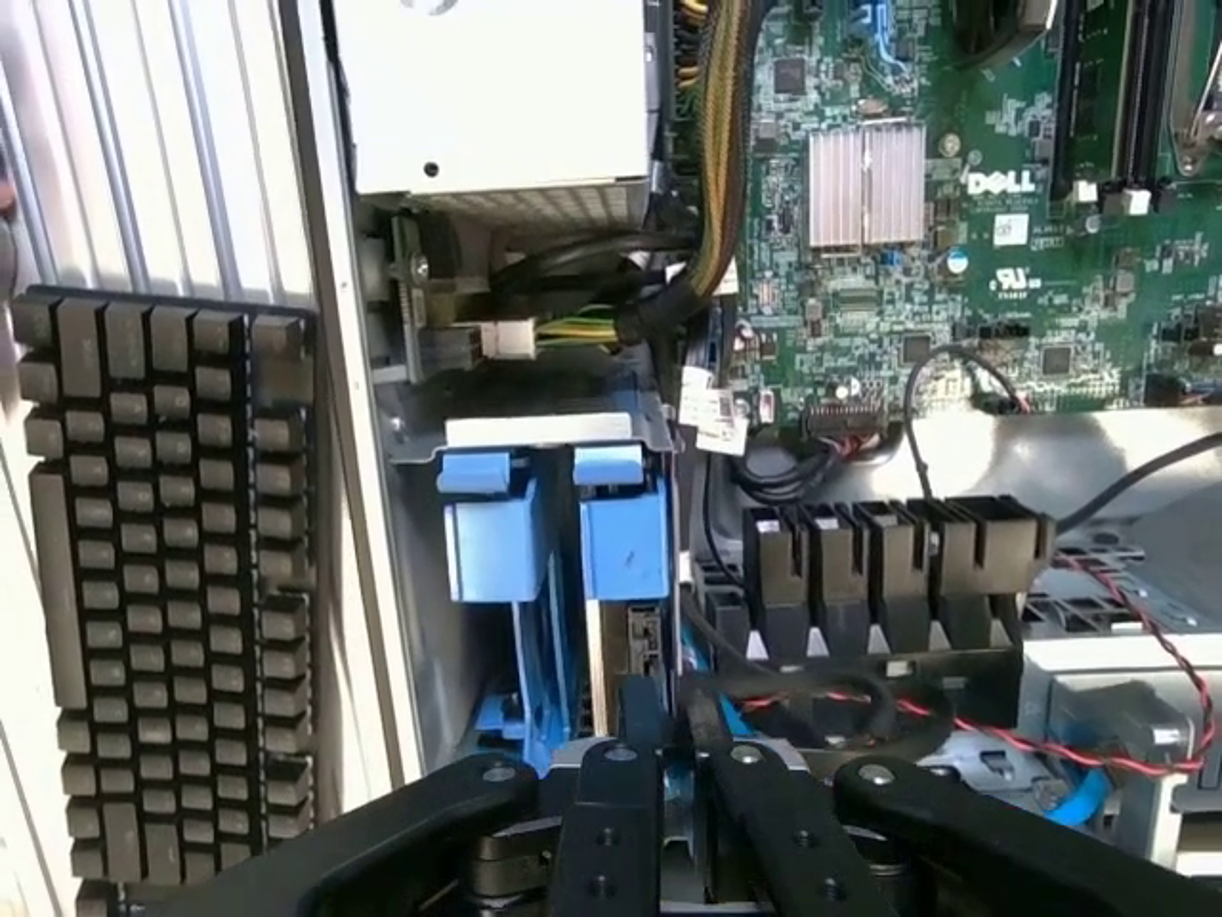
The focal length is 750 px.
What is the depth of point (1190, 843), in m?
0.262
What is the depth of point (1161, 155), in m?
0.286
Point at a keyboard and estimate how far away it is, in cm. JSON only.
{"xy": [172, 419], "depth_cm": 31.7}
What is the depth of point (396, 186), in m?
0.159
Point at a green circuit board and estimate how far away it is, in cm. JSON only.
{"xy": [1093, 300], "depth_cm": 30.3}
